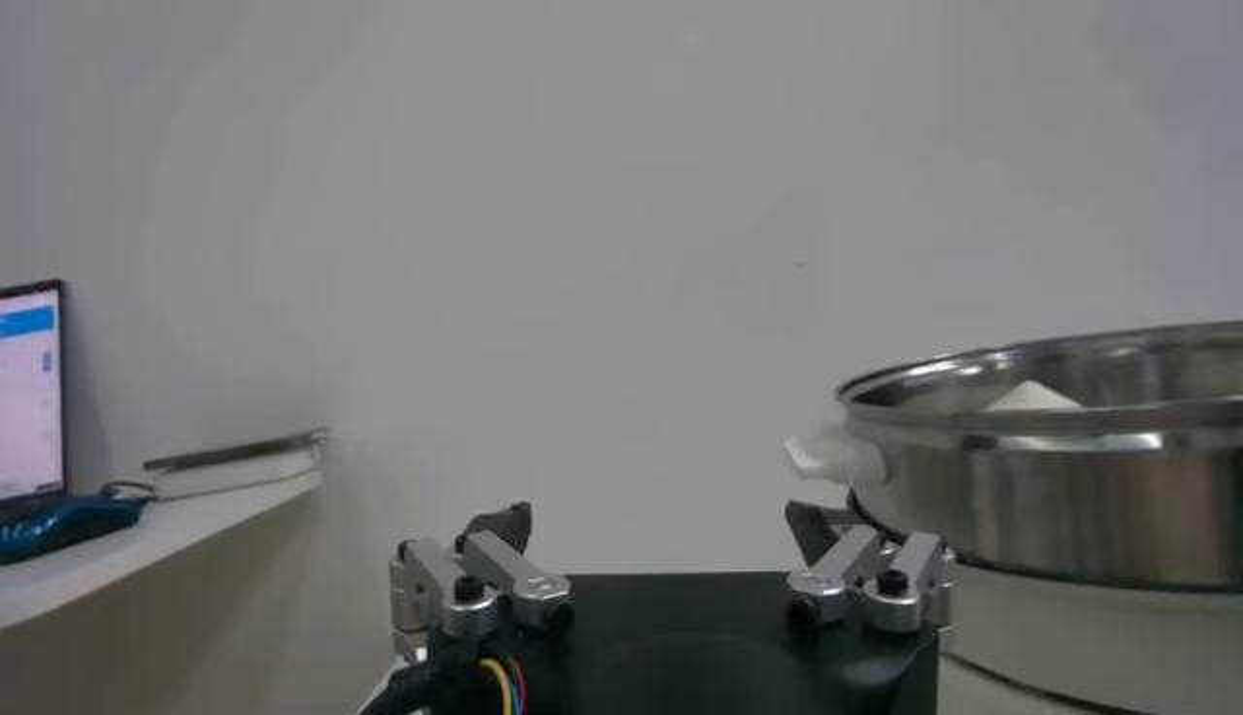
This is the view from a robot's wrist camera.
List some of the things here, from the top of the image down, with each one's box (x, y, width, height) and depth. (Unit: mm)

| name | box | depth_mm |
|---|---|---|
| laptop | [0, 280, 68, 237] | 624 |
| stainless steel pot | [790, 323, 453, 268] | 240 |
| white object | [983, 381, 99, 31] | 405 |
| white object | [785, 424, 101, 64] | 348 |
| grey flat device | [144, 427, 184, 45] | 589 |
| white object | [153, 449, 164, 52] | 592 |
| white object | [0, 468, 320, 162] | 358 |
| blue computer mouse | [0, 495, 144, 68] | 450 |
| white object | [948, 565, 295, 150] | 247 |

